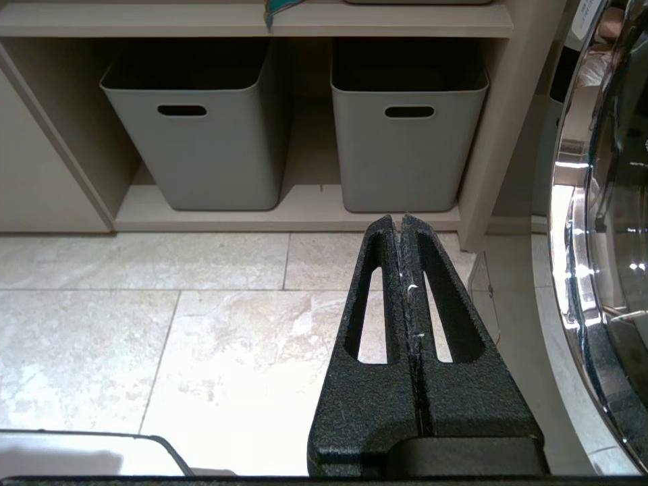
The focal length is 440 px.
What's the distance from my viewpoint to the spot at pixel [354, 69]? (in centimeters) Digits only.
Answer: 93.0
How far from the camera would you say the spot at pixel [287, 187] is? (in centimeters) Digits only.
Answer: 99.9
depth of the spot at pixel [561, 143]
(in centimeters) Digits only.
Answer: 41.5
